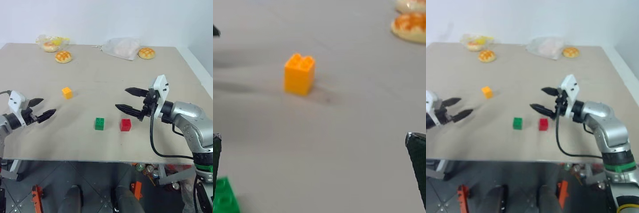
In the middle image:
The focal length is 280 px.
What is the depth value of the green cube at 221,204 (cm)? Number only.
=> 17.2
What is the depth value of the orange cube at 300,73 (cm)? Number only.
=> 33.3
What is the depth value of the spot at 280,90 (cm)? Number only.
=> 35.2
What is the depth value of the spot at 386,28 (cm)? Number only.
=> 57.4
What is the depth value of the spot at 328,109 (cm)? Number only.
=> 32.9
